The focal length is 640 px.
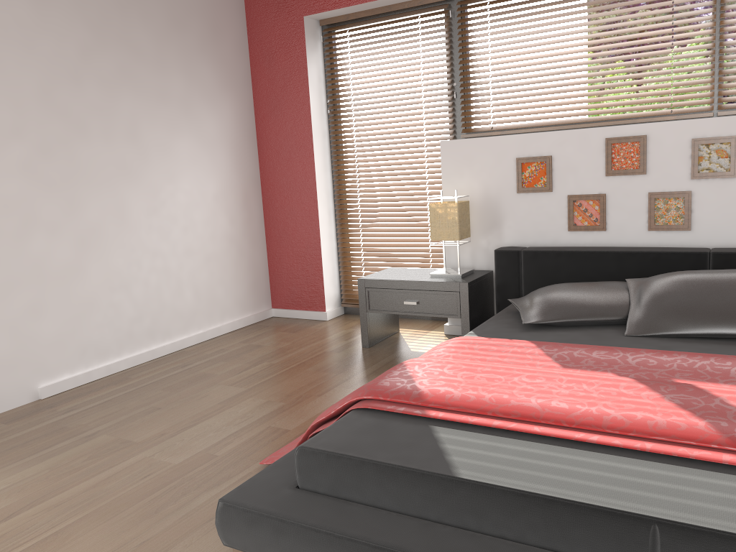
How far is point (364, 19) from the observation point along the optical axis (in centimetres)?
429

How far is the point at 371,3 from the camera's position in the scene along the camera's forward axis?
4078mm

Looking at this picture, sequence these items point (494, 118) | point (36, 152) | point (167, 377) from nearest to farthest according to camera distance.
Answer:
point (36, 152) → point (167, 377) → point (494, 118)

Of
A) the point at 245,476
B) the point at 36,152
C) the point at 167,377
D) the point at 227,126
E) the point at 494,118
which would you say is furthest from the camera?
the point at 227,126

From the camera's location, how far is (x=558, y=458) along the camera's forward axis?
1.60 metres

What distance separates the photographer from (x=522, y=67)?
3857 millimetres

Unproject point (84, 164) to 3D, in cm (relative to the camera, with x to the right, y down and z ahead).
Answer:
(-154, -60, 346)

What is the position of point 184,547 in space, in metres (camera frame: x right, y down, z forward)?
(-0.54, 0.79, 1.87)

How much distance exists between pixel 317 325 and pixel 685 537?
3.35 meters

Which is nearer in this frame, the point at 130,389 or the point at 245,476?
the point at 245,476

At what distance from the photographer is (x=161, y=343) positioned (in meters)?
3.96

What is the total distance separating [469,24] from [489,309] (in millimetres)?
1759

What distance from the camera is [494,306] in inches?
152

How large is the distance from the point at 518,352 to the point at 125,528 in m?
1.48

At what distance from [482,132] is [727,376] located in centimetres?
238

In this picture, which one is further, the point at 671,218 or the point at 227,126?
the point at 227,126

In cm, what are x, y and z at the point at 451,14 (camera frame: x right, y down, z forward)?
(52, -164, 399)

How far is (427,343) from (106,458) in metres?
1.96

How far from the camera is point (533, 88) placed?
3788 millimetres

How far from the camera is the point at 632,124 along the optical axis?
3.29m

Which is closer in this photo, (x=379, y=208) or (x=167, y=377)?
(x=167, y=377)

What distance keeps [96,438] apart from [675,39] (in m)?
3.50

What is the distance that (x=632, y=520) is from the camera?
52.5 inches
